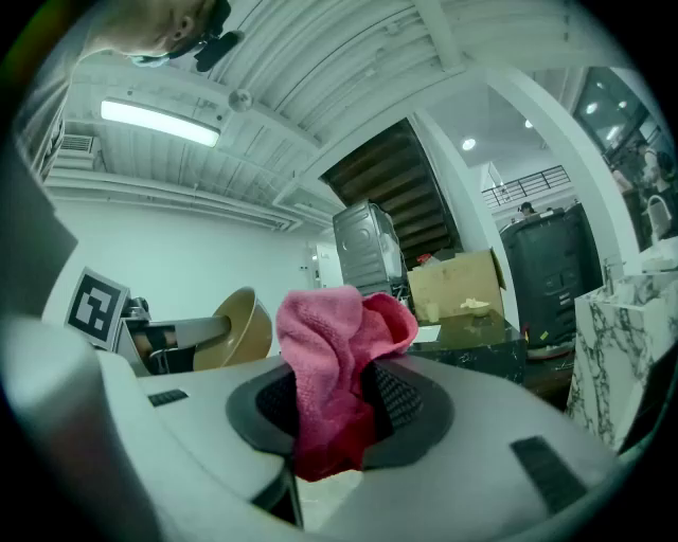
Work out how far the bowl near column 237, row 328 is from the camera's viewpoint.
Estimated at 18.7 cm.
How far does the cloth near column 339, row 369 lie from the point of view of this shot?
Somewhere near 8.3 cm.
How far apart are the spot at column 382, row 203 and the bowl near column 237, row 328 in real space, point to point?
My estimate is 247.0 cm.
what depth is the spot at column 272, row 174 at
Approximately 176.5 cm.
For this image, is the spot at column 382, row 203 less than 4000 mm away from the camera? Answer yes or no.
Yes.
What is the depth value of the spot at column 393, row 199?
Maybe 216.4 cm.
